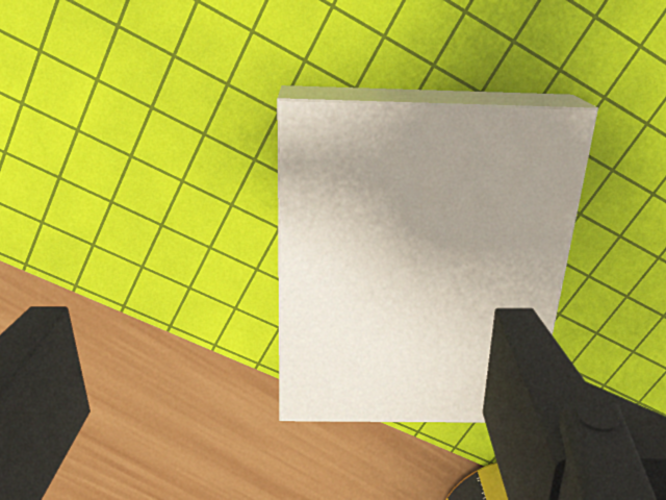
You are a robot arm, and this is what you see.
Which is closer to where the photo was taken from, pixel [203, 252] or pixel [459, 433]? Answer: pixel [203, 252]
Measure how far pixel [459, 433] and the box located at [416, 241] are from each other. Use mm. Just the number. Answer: 128
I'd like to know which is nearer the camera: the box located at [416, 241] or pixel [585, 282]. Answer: box located at [416, 241]
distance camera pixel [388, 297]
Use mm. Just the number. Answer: 259
